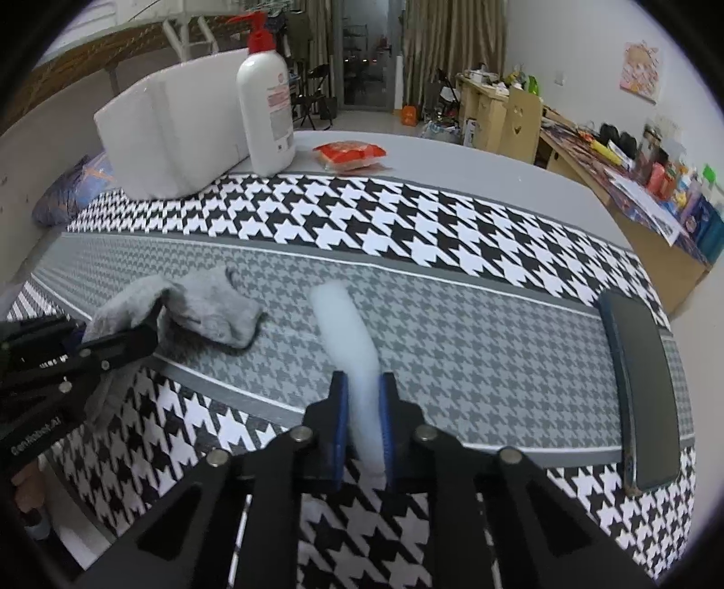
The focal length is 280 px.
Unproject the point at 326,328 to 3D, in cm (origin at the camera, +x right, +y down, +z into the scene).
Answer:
(-1.9, 1.1, 14.5)

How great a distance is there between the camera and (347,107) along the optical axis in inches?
122.16

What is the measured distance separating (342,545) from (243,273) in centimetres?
17.6

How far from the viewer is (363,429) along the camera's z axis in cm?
11.6

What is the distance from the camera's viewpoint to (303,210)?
0.755 ft

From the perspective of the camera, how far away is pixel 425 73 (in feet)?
7.616

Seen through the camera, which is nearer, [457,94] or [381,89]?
[457,94]

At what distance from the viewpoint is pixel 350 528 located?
0.306 feet

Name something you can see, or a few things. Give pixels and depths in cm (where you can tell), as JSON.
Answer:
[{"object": "white foam roll", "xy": [346, 326], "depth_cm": 14.2}, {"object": "sock", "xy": [199, 308], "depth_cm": 13.1}, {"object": "dark flat phone-like slab", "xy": [640, 390]}]

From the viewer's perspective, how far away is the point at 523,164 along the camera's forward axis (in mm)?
332

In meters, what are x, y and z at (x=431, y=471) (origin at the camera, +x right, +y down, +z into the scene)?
(0.020, 0.046, 0.067)

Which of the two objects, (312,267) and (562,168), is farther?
(562,168)

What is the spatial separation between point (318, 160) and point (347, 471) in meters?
0.316

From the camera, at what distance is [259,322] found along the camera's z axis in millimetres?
158

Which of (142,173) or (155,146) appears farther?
(142,173)

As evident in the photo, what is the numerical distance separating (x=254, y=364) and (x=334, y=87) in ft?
13.198

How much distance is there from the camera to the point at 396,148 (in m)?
0.321

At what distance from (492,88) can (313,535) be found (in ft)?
7.456
